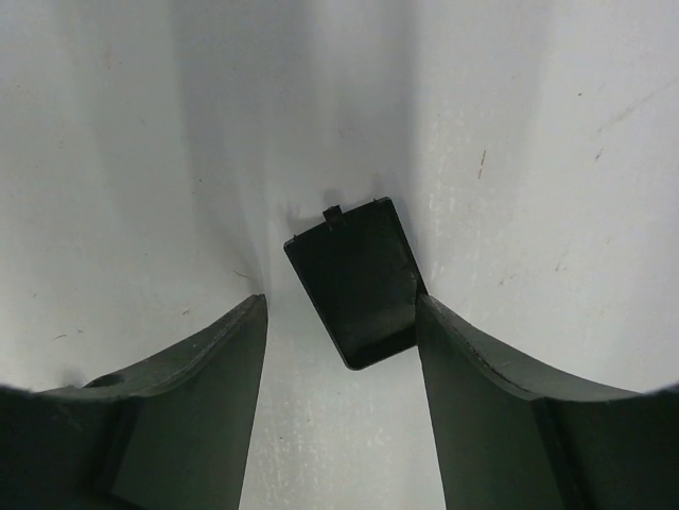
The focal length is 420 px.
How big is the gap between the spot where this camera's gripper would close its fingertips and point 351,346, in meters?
0.020

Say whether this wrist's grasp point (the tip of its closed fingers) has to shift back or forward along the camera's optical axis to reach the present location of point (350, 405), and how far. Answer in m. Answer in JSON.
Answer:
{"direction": "forward", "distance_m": 0.023}

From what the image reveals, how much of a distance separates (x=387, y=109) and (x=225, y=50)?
2.01 inches

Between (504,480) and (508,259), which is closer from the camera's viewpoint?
(504,480)

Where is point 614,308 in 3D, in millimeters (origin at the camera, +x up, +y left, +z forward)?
(-20, -106, 161)

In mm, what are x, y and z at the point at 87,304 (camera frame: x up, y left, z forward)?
(-17, 93, 149)

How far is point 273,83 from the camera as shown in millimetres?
124

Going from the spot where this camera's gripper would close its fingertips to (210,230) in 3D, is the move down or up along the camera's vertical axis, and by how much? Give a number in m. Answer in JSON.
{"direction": "up", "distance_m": 0.026}

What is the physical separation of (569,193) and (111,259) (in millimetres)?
160

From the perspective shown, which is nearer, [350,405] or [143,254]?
[143,254]

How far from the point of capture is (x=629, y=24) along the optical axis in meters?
0.123

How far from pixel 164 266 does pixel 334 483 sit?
12.5 cm

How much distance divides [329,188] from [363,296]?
0.042 m

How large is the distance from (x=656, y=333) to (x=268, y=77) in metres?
0.177

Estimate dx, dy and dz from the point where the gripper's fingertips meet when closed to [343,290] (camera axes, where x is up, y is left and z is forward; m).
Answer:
(0.005, -0.001, 0.001)

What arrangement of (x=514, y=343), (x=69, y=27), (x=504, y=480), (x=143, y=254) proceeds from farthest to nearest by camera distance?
(x=514, y=343) > (x=143, y=254) > (x=69, y=27) > (x=504, y=480)

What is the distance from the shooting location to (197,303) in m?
0.151

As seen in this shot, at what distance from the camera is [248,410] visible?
0.120m

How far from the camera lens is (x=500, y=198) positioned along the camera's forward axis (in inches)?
5.56

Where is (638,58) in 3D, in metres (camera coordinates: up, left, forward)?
(0.061, -0.091, 0.126)

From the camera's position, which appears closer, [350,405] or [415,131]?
[415,131]

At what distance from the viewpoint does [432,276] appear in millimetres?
152

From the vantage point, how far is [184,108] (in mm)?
126

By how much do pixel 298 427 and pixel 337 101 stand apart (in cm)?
13.0

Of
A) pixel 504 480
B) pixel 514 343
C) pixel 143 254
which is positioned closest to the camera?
pixel 504 480

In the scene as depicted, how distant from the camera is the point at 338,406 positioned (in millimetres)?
172

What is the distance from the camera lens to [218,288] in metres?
0.149
